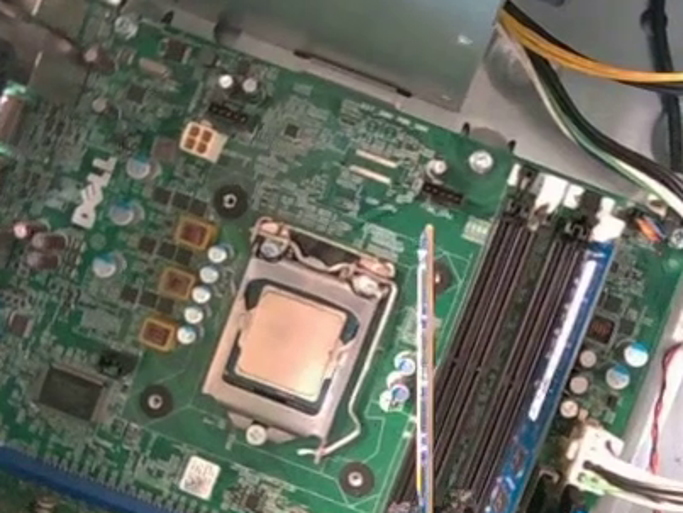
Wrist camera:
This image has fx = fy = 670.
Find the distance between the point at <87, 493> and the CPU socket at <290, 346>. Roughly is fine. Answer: Approx. 0.08 m.
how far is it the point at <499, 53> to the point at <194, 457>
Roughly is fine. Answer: Approx. 0.18 m.
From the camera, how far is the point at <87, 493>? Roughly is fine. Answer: Approx. 0.23 m.
